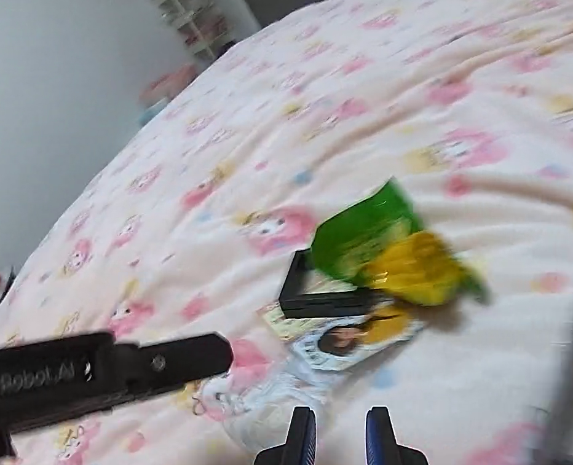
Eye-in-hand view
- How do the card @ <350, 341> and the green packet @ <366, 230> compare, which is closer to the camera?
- The card.
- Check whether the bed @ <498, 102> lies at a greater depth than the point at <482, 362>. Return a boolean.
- True
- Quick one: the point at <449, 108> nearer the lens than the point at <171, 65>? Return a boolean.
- True
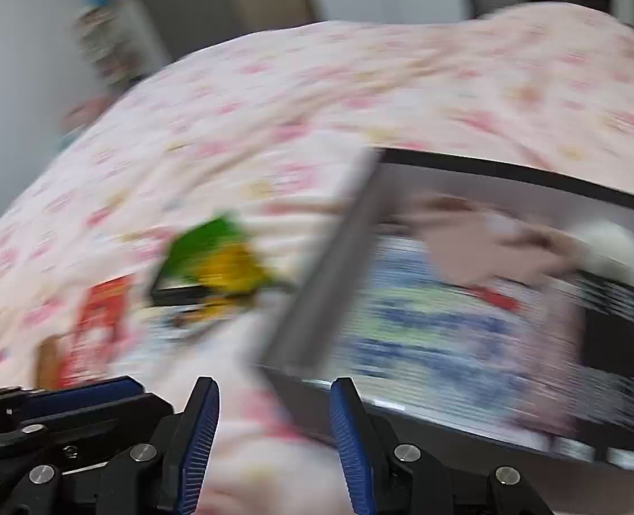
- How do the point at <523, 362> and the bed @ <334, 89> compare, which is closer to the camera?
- The point at <523, 362>.
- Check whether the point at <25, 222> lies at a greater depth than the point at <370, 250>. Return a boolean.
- True
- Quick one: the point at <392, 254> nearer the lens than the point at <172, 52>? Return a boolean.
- True
